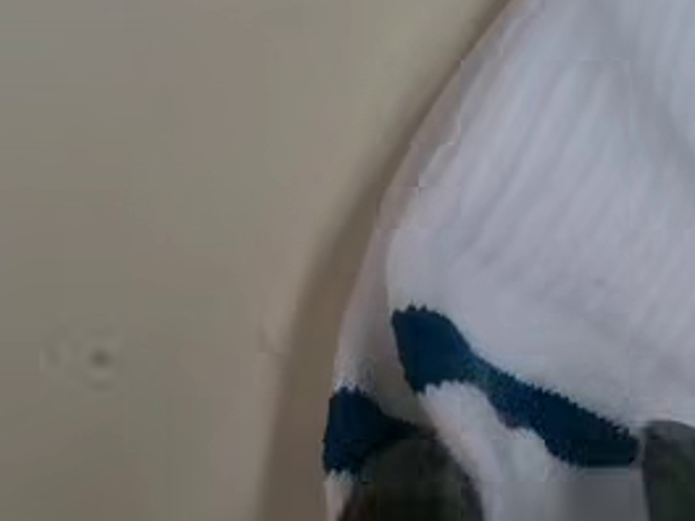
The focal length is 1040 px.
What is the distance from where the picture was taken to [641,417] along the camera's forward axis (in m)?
0.102

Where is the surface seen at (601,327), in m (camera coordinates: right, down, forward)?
(0.026, 0.007, 0.106)

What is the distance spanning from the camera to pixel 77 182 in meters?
0.120

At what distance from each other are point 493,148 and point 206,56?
1.56 inches

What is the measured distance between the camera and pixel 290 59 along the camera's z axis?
0.442ft

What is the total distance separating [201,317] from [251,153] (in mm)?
22

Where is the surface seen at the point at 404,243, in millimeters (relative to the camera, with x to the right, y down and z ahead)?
(6, -2, 107)

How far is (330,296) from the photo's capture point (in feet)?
0.386

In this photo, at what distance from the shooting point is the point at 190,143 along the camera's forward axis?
12.5 cm

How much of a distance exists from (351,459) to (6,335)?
0.038m

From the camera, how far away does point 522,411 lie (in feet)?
0.324

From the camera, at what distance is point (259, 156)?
0.126 m

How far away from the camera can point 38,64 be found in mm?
126

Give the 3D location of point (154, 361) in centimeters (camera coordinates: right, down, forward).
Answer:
(-2.0, 1.1, 11.1)

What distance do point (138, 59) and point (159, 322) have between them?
35 mm

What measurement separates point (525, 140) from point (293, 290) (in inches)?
1.20

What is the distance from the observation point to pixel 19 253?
114 mm
